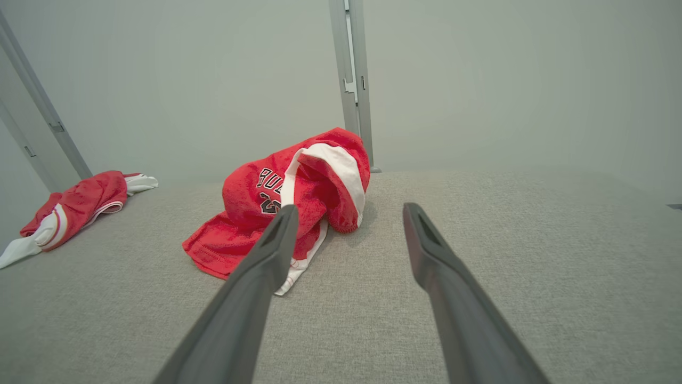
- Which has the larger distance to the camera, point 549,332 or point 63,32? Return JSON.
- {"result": "point 63,32"}
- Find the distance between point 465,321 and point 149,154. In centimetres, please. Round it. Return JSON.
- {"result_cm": 105}
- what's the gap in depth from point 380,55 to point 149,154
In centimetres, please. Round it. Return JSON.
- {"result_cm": 20}
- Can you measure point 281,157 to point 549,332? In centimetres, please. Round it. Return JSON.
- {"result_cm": 30}
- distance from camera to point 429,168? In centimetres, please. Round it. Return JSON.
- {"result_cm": 78}
